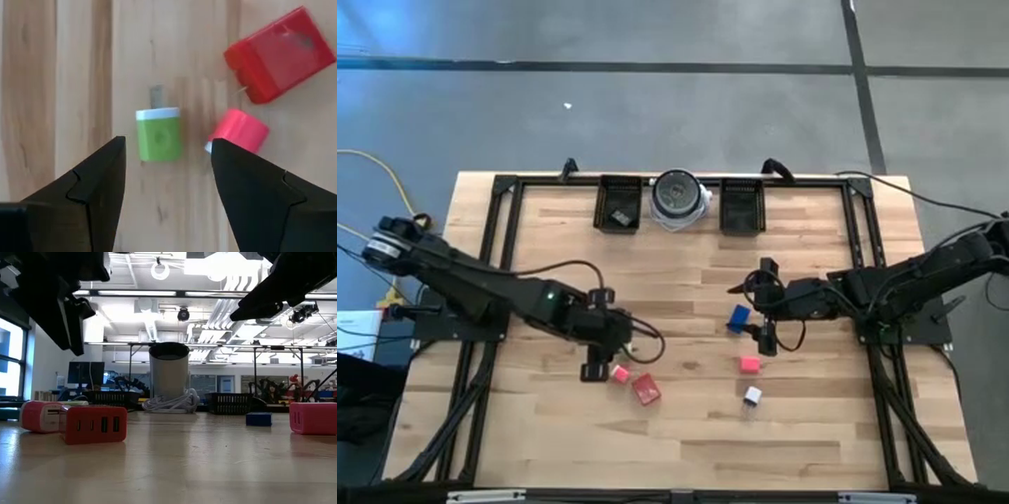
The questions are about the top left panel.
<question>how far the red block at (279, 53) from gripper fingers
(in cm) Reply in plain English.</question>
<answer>Measured from the fingertips, the red block at (279, 53) is 11.5 cm away.</answer>
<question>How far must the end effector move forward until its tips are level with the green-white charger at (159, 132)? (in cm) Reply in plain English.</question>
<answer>Projected onto the approach axis, the distance from the fingertips to the green-white charger at (159, 132) comes to 5.8 cm.</answer>
